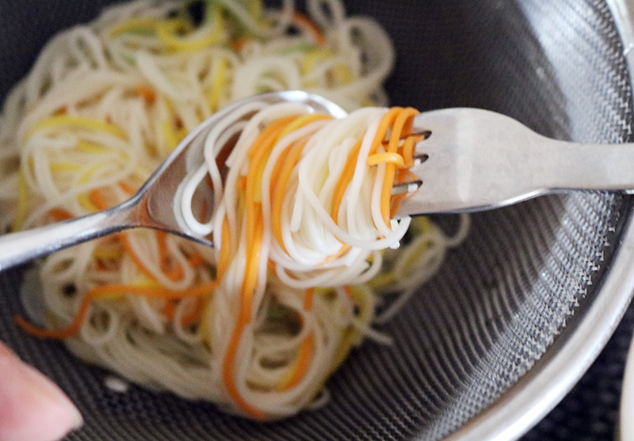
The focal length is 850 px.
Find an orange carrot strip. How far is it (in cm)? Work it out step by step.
Location: (107, 293)
Edges: (20, 326), (216, 282)
Span in pixels = sqrt((216 - 20)^2 + (326 - 282)^2) = 201 px
Real span ≈ 7.0 cm
Depth = focal length * real span / span in pixels = 850 * 7.0 / 201 = 29.6 cm
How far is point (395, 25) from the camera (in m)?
0.345
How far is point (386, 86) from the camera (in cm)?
35.5
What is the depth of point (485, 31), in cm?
31.5
